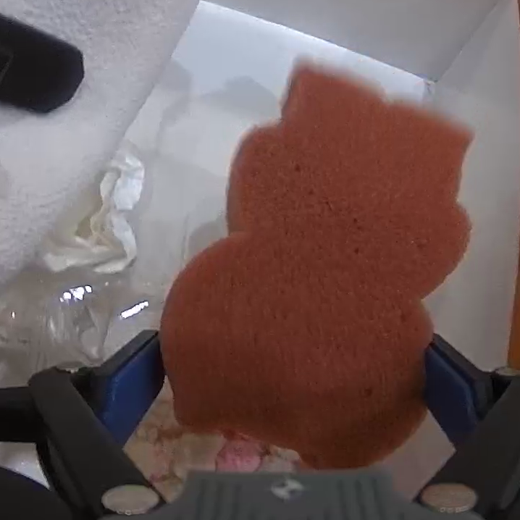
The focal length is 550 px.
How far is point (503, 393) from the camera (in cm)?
8.6
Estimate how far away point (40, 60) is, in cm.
9.5
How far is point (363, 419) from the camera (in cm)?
12.0
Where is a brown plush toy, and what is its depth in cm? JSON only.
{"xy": [298, 329], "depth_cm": 12.1}
